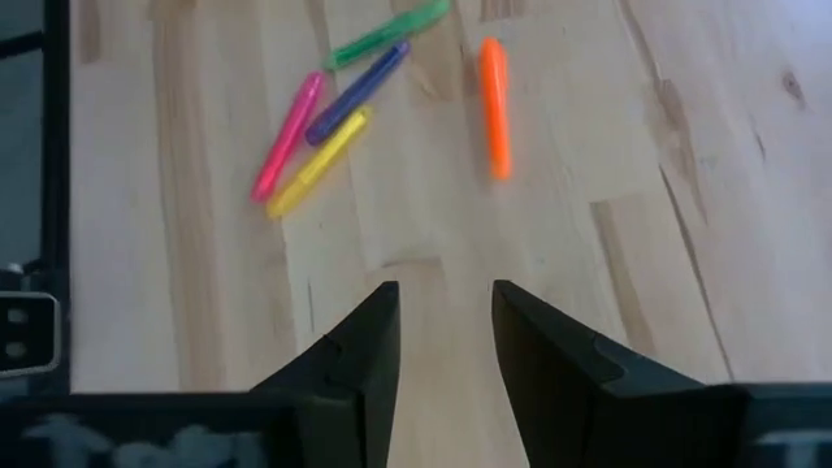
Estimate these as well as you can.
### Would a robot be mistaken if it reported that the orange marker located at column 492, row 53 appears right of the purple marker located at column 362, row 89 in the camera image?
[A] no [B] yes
[A] no

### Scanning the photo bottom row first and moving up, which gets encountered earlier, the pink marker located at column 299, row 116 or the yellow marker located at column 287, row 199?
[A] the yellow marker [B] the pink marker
[A] the yellow marker

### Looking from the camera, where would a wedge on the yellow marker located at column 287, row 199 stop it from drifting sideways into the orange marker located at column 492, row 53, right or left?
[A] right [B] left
[A] right

